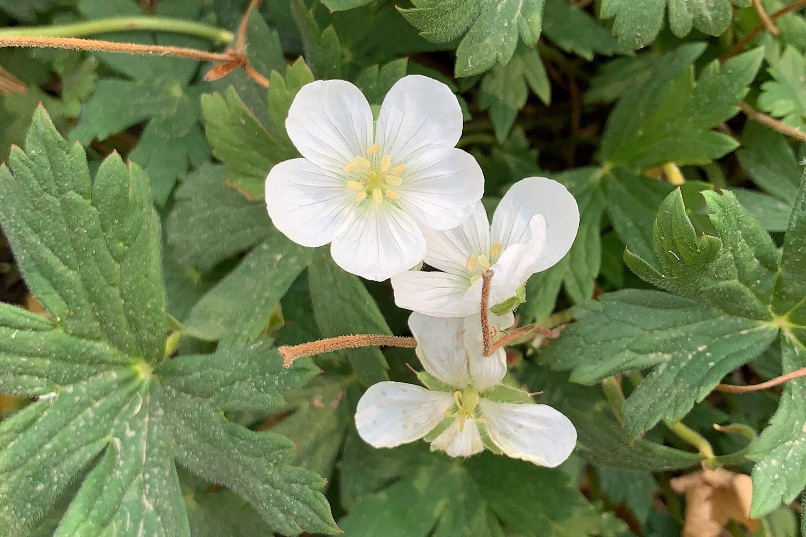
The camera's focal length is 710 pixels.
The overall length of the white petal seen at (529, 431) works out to 1.3 cm.
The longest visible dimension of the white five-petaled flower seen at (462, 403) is 2.9 cm.
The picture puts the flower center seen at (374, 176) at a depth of 10.0 cm.
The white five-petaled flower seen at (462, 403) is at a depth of 9.9 cm.
